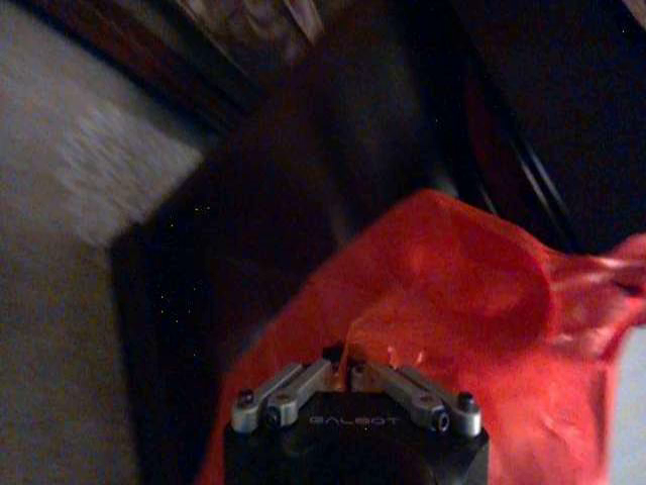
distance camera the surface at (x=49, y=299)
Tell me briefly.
Looks like 501 mm.
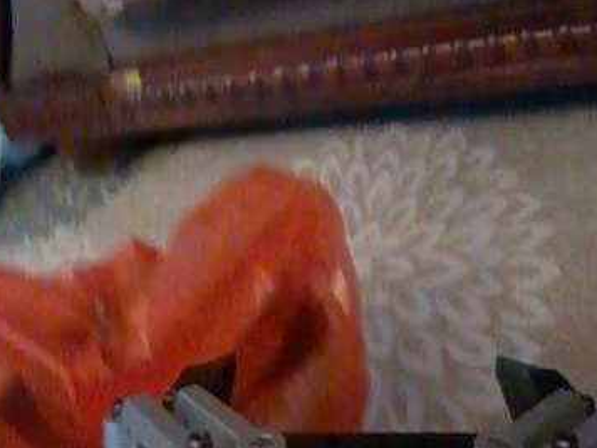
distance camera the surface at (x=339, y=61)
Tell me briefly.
Looks like 711 mm.
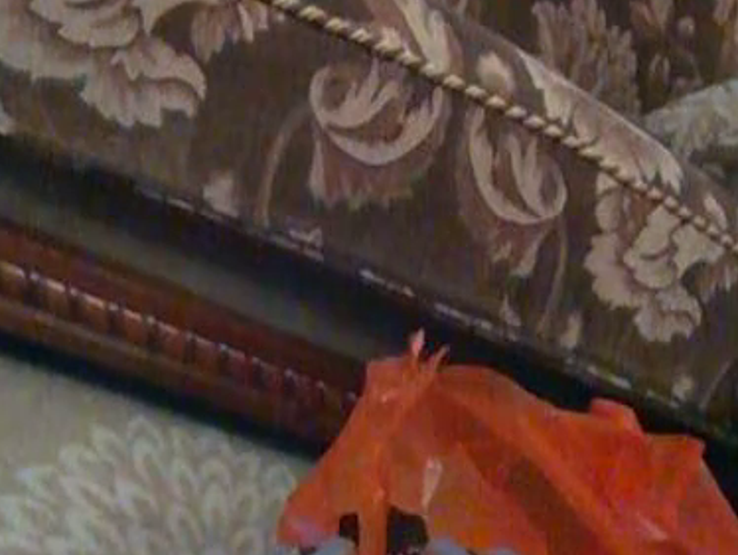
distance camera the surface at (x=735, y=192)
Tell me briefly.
Looks like 1096 mm.
